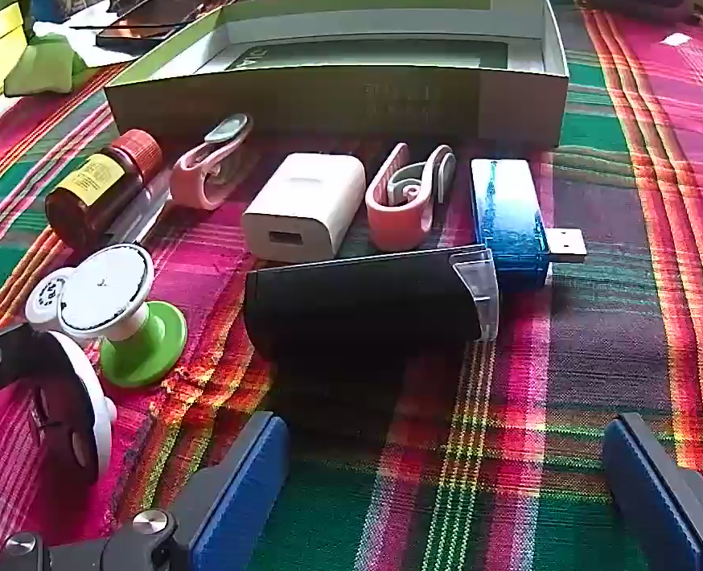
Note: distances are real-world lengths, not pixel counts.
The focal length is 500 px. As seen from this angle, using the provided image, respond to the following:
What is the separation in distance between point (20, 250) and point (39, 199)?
0.149 feet

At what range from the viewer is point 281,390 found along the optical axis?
0.137 meters

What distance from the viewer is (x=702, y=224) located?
0.516 ft

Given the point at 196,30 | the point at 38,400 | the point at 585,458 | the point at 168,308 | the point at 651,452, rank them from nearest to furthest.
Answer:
1. the point at 651,452
2. the point at 585,458
3. the point at 38,400
4. the point at 168,308
5. the point at 196,30

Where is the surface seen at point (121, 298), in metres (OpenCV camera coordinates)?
(-0.065, 0.003, 0.128)

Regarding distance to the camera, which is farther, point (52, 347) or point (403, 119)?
point (403, 119)

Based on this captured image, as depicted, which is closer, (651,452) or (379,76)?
(651,452)

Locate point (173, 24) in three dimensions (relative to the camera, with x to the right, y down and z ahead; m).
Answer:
(-0.183, -0.248, 0.411)

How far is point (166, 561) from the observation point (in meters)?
0.069

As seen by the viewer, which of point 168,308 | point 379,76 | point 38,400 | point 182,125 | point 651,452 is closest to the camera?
point 651,452

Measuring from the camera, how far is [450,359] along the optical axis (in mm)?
136

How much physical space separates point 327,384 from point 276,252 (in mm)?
55

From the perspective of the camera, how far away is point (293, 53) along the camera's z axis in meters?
0.316

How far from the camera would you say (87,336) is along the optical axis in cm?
12.3

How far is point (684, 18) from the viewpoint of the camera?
13.11 inches

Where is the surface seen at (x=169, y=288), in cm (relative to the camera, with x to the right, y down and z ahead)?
(-6.7, 0.1, 17.3)

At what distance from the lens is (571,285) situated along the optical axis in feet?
0.483

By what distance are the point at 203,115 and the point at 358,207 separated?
116mm

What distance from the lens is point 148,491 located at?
120 mm

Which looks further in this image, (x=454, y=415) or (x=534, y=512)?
(x=454, y=415)

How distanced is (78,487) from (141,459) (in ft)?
0.080

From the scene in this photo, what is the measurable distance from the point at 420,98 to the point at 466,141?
1.13 inches

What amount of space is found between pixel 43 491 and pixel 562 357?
16.3 cm
